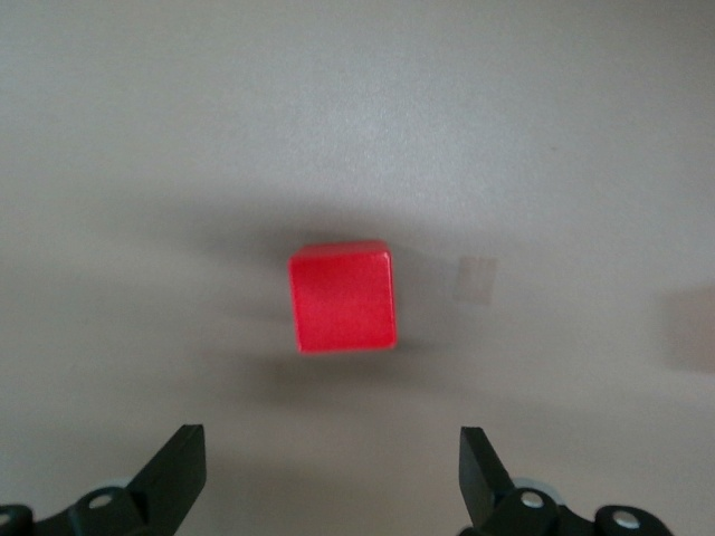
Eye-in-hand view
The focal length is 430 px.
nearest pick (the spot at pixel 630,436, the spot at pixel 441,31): spot at pixel 441,31
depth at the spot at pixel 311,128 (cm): 24.5
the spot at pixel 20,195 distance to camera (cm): 25.2
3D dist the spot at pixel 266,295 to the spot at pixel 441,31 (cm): 18.0
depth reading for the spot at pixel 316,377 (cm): 27.7
